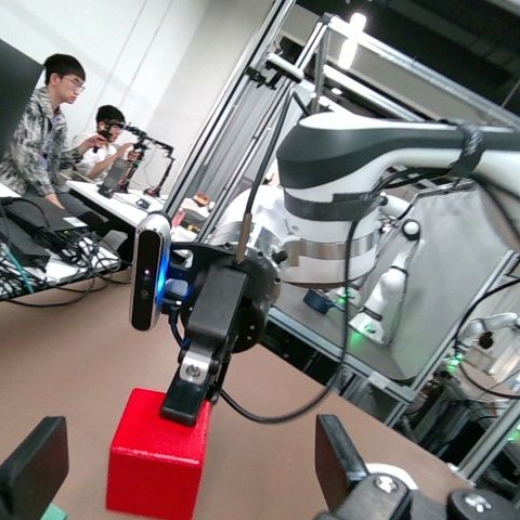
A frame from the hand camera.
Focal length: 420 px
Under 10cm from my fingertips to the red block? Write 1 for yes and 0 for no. 0
